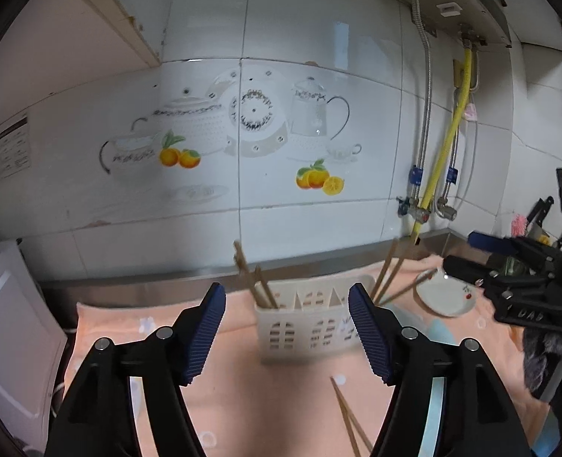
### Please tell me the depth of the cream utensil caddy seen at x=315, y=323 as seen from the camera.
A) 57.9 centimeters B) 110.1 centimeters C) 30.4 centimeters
C

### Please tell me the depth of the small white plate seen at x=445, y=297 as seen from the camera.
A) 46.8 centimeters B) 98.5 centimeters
A

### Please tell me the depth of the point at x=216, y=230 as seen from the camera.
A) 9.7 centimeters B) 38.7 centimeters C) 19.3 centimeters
B

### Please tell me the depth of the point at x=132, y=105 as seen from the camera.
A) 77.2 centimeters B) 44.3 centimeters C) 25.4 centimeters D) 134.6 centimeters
C

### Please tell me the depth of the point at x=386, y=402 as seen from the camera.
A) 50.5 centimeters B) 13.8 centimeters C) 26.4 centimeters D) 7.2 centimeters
C

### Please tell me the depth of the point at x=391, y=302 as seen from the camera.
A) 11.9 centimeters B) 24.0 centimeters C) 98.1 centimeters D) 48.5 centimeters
D

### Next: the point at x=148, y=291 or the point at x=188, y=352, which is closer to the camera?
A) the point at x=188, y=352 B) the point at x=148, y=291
A

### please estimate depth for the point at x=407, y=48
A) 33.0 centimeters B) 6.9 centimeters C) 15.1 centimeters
A

